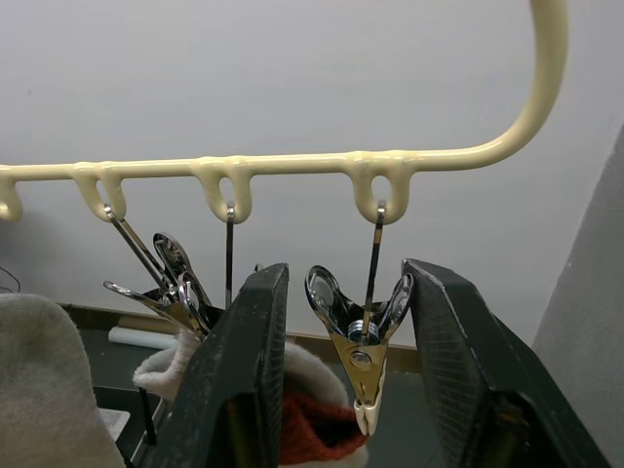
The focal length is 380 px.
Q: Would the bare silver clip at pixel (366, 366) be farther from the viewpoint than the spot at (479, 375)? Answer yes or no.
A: Yes
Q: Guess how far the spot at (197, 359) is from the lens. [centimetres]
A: 6.6 cm
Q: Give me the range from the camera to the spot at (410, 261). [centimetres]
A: 10.1 cm
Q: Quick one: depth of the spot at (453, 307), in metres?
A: 0.073 m
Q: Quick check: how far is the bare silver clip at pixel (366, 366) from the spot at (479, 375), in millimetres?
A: 50 mm
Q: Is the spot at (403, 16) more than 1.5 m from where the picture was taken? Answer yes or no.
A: No
